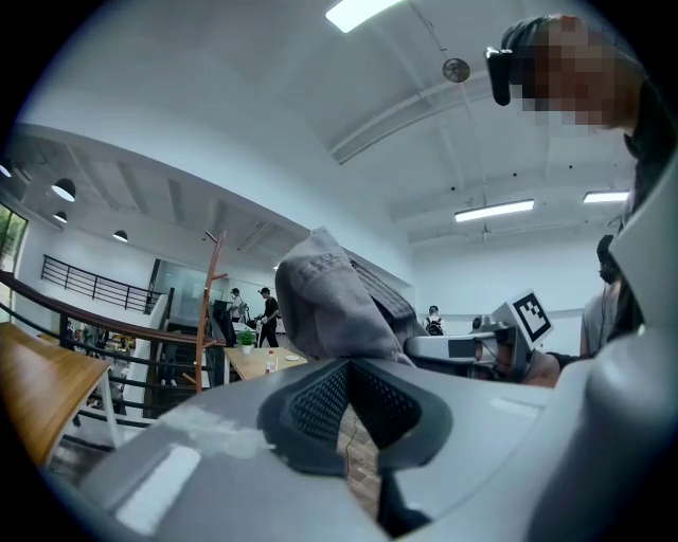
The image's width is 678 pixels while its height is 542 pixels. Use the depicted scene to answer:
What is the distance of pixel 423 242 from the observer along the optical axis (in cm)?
299.8

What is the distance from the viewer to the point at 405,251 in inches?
111.68

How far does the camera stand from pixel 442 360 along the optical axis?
0.15m

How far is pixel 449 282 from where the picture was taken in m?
2.75

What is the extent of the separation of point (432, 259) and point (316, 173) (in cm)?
271.7

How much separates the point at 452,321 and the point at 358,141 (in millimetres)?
3265

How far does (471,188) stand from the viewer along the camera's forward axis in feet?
5.83

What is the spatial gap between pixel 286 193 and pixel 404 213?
196.2 cm

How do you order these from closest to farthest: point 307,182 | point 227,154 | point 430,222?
point 227,154, point 307,182, point 430,222

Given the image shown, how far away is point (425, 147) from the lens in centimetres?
143.1

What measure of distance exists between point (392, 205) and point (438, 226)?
3.263 feet

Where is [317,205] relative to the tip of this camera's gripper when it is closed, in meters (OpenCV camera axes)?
(-0.245, -0.719, 1.373)

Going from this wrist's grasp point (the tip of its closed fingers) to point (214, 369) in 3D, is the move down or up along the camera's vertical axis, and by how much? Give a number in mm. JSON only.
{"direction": "down", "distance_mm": 660}

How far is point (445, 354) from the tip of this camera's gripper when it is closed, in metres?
0.12

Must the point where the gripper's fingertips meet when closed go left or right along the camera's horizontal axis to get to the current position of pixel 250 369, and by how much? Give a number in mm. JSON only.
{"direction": "left", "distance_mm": 777}

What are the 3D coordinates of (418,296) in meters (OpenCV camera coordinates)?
(1.556, 0.463, 3.031)

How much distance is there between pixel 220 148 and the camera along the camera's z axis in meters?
0.85

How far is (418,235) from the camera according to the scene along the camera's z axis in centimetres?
287.3

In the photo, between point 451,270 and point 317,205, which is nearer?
point 317,205

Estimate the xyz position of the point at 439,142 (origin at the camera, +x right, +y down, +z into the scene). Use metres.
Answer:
(1.090, -1.477, 1.328)

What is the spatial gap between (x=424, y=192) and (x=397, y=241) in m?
0.91

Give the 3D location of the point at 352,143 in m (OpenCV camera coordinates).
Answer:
(0.118, -1.452, 1.489)

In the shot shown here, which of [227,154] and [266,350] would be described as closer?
[227,154]

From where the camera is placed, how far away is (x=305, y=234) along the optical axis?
150.5cm

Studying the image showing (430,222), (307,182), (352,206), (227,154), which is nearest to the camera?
(227,154)

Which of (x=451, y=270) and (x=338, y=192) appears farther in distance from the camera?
(x=451, y=270)

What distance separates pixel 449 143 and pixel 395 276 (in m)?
2.01
